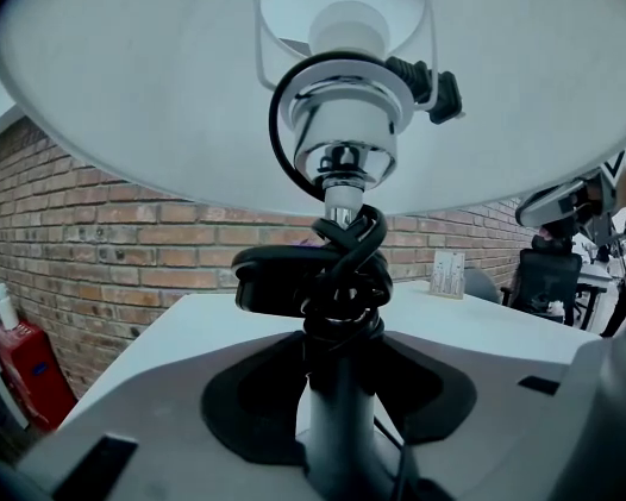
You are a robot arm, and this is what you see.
depth order the spot at pixel (471, 221) vs the slim dark stem at (336, 365) - farther ... the spot at pixel (471, 221)
estimated depth of the spot at pixel (439, 231) ... 0.641 m
camera depth of the spot at pixel (176, 324) ... 0.291 m
the slim dark stem at (336, 365) ↔ the spot at pixel (413, 314) distance ... 0.365 m
depth at the spot at pixel (473, 239) ... 0.716 m
distance the spot at pixel (471, 221) to the spot at pixel (175, 262) ... 1.215 m
